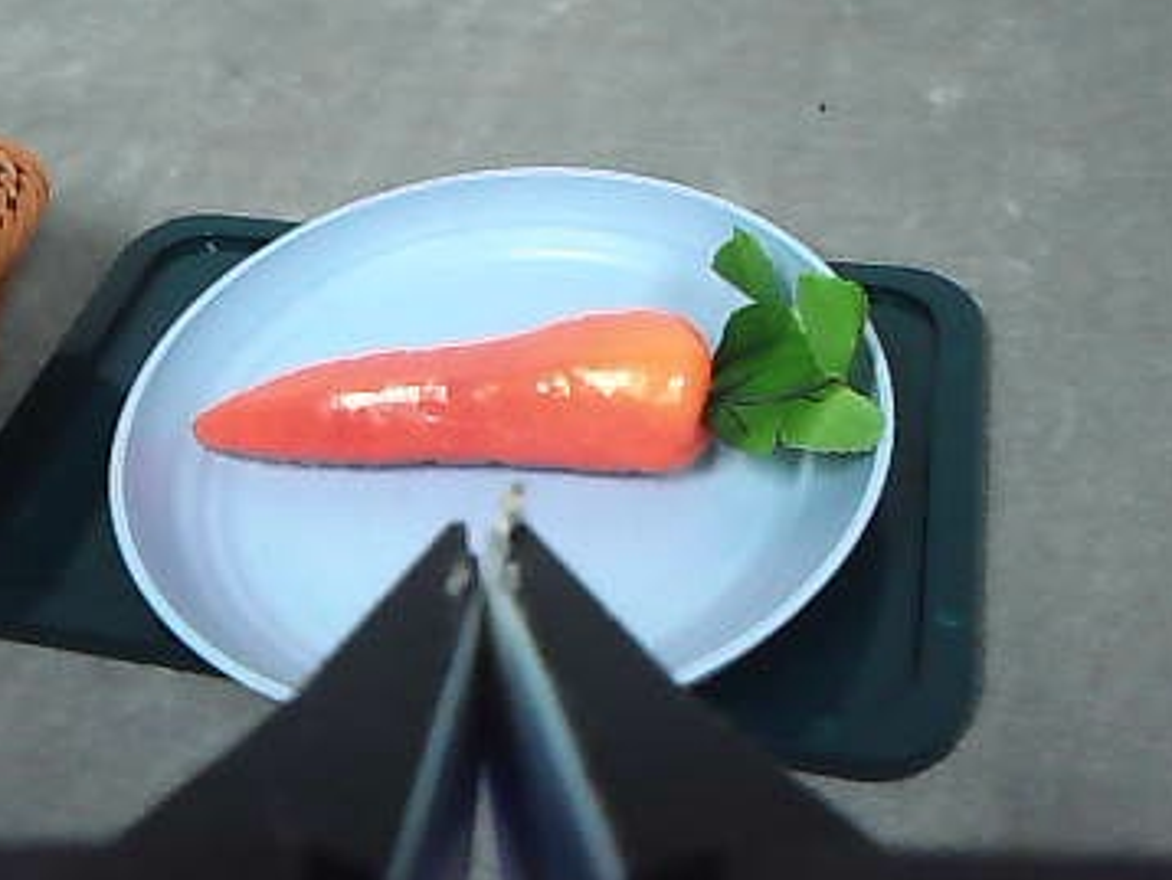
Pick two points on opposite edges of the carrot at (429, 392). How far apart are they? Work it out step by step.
True span ≈ 12.5 cm
Edges: (237, 392), (705, 392)
Apparent span = 705 - 237 = 468 px
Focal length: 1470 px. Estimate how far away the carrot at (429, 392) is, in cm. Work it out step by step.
Depth = focal length · true span / apparent span = 1470 · 12.5 / 468 = 39.3 cm
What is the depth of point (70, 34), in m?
0.61
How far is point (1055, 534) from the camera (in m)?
0.36
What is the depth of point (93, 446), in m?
0.42
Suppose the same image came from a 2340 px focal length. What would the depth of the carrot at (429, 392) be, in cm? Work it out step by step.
Depth = focal length · true span / apparent span = 2340 · 12.5 / 468 = 62.5 cm
